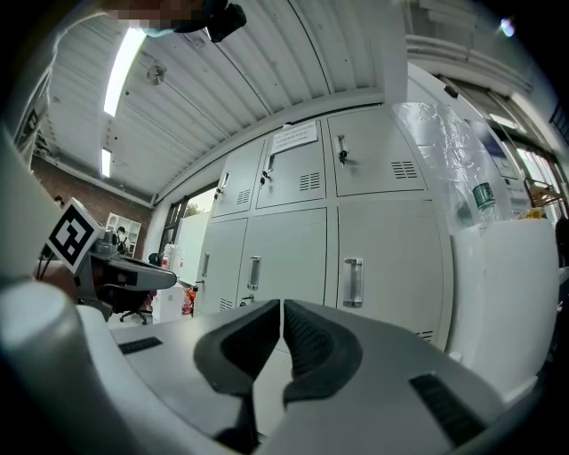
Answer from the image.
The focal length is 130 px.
Query: Is point (200, 205) nearer the camera than point (300, 273) is?
Result: No
Query: For this image, is point (276, 135) less than 0.83 metres away from the camera?
Result: Yes
Query: Tell me the distance from the camera to point (406, 221). (Unit: metres) Leave out the unit.
Result: 0.26
Query: What is the depth value of point (195, 122), in metres? Leave out the unit.
Result: 1.29
Query: I'm wondering how far point (300, 273) is from point (407, 222). (Unit: metres) Leave out the unit.
Result: 0.30
